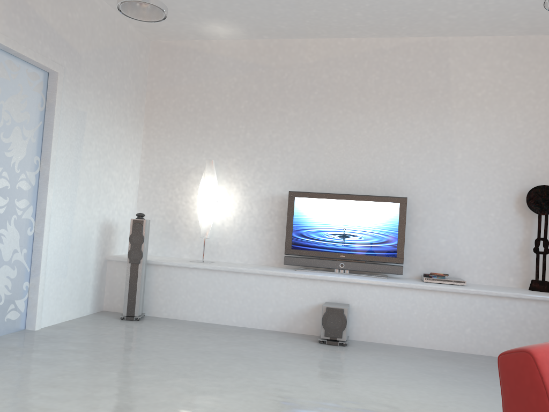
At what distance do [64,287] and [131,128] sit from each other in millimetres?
2163

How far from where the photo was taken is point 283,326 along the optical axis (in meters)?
5.19

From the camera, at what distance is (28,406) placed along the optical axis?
2.75 metres

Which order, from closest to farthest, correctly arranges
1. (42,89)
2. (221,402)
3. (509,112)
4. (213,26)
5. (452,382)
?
(221,402), (452,382), (42,89), (509,112), (213,26)

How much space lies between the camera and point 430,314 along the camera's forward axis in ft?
16.0

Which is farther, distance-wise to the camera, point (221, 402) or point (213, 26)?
point (213, 26)

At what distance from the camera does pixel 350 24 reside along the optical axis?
5.45 m

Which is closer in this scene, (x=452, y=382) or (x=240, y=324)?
(x=452, y=382)

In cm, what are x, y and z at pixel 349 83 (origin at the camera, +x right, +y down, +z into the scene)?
(91, -149, 579)

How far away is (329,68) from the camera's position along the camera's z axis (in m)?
5.86

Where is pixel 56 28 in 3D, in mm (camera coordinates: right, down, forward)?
(-2086, -1696, 4550)

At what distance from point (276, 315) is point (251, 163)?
1.92 metres

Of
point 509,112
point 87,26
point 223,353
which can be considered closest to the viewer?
point 223,353

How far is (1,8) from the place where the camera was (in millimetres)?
3886

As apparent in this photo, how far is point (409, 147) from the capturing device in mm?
5600

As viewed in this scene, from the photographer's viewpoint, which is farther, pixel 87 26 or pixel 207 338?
pixel 87 26

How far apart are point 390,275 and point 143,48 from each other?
4.24m

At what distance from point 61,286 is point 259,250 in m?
2.26

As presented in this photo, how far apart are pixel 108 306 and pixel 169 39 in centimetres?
350

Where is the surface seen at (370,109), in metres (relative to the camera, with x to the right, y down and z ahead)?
(1.15, -1.16, 5.72)

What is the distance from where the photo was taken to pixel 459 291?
4.79 meters

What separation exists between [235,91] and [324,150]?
140 centimetres

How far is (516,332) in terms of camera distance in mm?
4710
